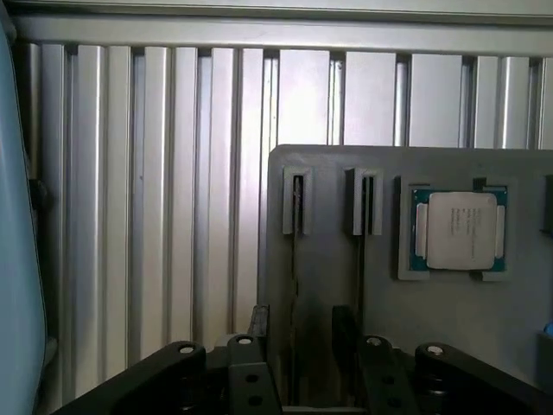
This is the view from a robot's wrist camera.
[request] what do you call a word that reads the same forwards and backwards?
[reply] a word that reads the same both ways is called a palindrome.
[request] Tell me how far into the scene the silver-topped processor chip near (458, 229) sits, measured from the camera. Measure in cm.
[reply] 18.4
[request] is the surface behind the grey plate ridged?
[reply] yes, it has ridges
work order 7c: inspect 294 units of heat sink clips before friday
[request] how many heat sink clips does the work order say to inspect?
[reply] the work order says to inspect 294 units.
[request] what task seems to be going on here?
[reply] a gripper seems to be positioned over a holder of computer parts, probably to pick one up or put one in place.
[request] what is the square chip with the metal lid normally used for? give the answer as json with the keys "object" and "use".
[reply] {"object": "processor chip", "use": "running a computer's instructions and calculations"}
